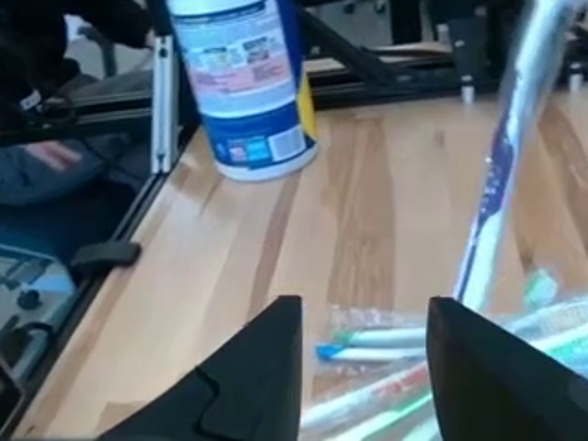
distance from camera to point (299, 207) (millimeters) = 526
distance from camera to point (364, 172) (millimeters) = 556
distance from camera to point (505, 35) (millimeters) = 628
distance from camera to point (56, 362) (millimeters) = 420
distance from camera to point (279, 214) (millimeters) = 523
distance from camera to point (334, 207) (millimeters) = 515
